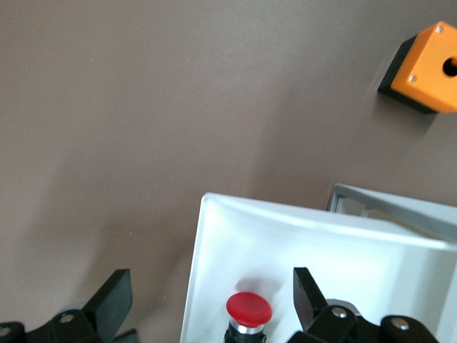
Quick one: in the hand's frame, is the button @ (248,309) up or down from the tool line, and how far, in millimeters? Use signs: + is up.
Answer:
-61
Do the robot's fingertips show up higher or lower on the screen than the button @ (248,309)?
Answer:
higher
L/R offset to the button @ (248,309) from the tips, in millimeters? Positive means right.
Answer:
+26
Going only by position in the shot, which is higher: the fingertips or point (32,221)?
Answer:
point (32,221)
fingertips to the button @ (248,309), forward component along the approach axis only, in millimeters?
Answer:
58
